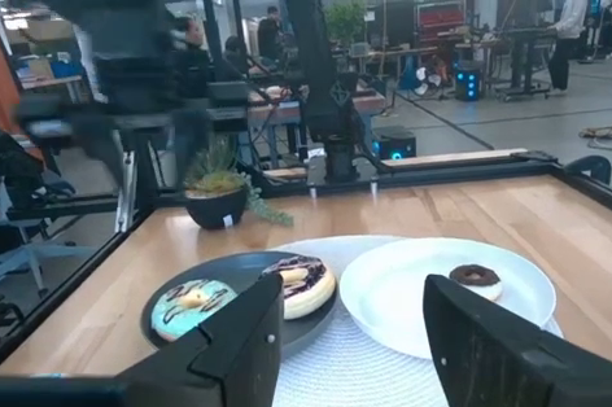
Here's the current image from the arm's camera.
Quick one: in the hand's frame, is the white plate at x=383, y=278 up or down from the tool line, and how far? 152 mm down
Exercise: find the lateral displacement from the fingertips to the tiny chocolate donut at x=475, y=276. 149 mm right
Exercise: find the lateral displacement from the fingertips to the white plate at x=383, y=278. 68 mm right
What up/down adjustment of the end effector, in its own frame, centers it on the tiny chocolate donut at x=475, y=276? 127 mm down
